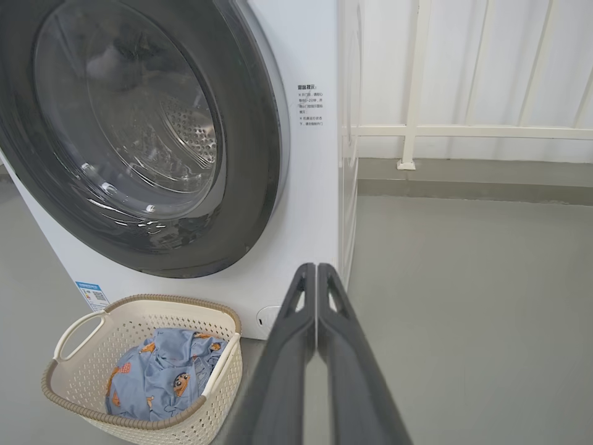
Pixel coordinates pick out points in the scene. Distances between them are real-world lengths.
Point 12,61 lies at a distance from point 504,156 of about 130.8 cm.
Point 275,199 lies at a distance from point 553,344 of about 58.2 cm.
Point 590,31 lies at a distance from point 539,67 of about 15.0 cm.
Depth-wise, of point 12,61 and point 532,360, the nearer is point 12,61.
Measured from the camera, point 275,199 is 35.6 cm away.
Along the optical axis, point 504,156 is offset behind point 590,31 by 30.3 cm.
